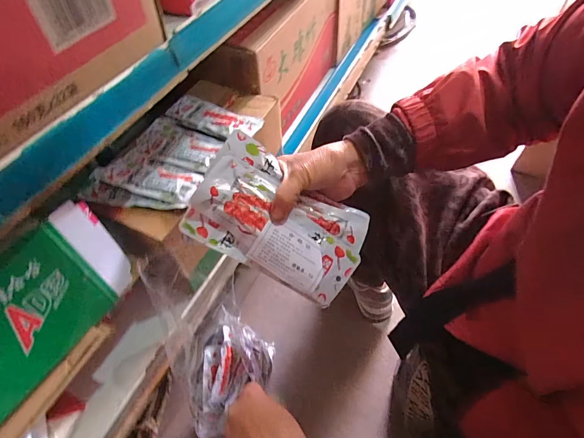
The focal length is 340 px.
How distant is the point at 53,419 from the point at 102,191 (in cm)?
32.2

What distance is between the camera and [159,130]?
0.577 m

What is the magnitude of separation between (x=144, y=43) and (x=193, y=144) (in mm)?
185

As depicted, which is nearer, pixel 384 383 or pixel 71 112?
pixel 71 112

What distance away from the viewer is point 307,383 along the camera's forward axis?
0.682 metres

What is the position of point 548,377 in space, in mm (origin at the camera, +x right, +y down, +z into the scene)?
(135, 84, 187)

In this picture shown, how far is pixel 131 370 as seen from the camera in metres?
0.516

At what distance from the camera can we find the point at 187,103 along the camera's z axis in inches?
24.12

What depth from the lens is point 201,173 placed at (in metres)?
0.512

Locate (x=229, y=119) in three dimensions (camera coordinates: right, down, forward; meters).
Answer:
(-0.108, -0.170, 0.578)

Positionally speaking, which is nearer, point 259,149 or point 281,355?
point 259,149

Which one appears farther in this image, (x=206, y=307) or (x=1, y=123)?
(x=206, y=307)

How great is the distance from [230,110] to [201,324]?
0.389 m

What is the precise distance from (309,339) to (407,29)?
1282 mm

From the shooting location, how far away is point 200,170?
0.514m

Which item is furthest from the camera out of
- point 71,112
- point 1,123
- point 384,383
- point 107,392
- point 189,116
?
point 384,383

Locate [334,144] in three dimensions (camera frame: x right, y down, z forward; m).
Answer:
(0.044, -0.077, 0.357)

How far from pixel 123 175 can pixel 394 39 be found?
1301mm

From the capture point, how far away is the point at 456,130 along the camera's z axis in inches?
13.16

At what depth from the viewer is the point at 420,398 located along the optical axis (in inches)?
19.11

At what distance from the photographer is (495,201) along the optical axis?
41.0 centimetres

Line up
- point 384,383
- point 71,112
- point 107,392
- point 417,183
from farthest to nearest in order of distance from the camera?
point 384,383 > point 107,392 > point 417,183 > point 71,112

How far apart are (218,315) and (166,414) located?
0.222 metres
